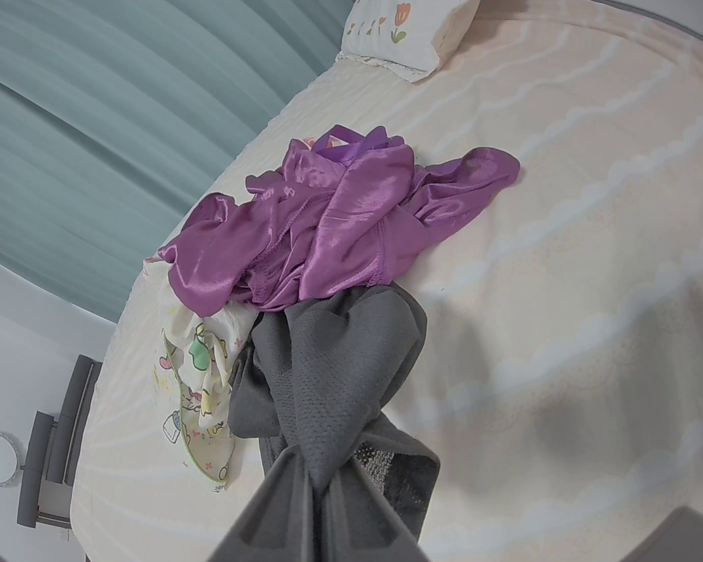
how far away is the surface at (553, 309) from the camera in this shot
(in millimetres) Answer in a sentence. Measured from the camera, the surface at (553, 309) is 136 millimetres away.
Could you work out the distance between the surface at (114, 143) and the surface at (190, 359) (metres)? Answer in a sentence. In the real scene, the surface at (114, 143) and the surface at (190, 359) are separated by 1.644 metres, point to point.
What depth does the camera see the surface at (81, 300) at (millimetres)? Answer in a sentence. The distance from the camera to the surface at (81, 300) is 1734 millimetres.
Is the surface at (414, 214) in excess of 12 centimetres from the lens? Yes
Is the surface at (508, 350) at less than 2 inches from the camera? No
